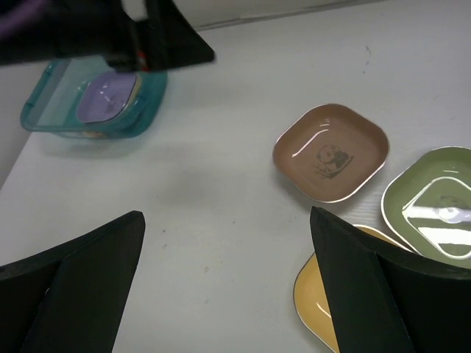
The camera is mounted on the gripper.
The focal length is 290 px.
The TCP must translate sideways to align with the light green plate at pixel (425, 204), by 24.7 cm right.
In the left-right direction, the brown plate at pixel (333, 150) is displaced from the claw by 15.4 cm right.
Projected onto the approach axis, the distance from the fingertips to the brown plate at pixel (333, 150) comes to 23.8 cm.
